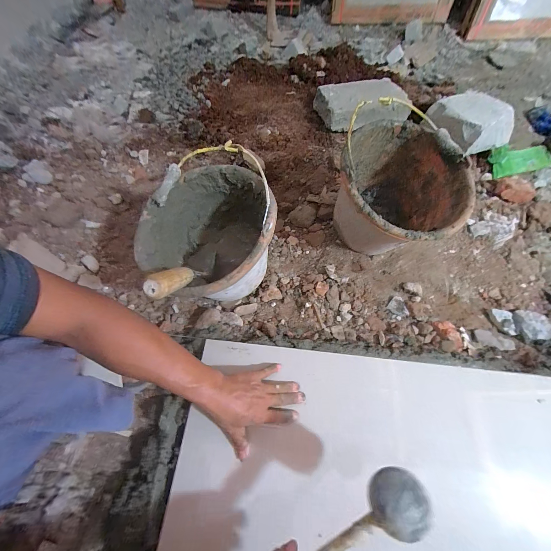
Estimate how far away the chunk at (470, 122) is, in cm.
81.1
